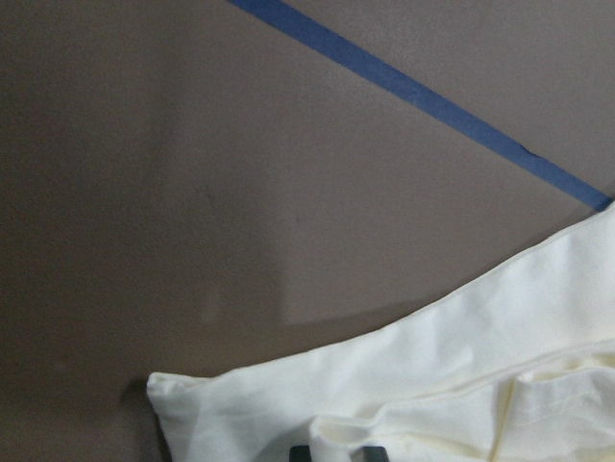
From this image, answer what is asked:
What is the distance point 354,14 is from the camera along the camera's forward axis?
171 mm

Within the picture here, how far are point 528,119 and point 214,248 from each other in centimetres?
15.8

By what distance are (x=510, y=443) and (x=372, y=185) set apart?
0.136 m

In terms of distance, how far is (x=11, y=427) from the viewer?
13.4cm

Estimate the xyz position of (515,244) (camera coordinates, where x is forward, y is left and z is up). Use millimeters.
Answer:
(212, -98, -5)

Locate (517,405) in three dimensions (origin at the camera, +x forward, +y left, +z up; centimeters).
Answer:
(20.4, -9.6, -7.8)

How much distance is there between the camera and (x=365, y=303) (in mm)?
181

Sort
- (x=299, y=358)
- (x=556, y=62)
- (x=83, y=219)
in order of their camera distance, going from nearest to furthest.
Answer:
1. (x=83, y=219)
2. (x=299, y=358)
3. (x=556, y=62)

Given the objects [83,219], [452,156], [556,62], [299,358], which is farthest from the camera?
[556,62]

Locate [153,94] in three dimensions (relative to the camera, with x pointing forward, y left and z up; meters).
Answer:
(0.144, 0.050, 0.045)

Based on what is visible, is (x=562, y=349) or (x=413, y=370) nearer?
(x=413, y=370)

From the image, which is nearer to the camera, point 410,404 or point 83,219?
point 83,219

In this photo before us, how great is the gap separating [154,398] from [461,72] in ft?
0.578

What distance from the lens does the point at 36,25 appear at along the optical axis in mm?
130

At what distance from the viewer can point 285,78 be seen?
16.2 centimetres

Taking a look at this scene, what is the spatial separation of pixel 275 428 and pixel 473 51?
0.174 meters

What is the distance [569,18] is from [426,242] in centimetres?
13.6

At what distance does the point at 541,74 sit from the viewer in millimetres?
212

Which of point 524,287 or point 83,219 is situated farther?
point 524,287

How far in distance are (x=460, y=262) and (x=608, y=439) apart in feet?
0.416

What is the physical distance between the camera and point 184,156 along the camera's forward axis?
0.489ft

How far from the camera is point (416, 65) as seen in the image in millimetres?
184

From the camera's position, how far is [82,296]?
0.139 m
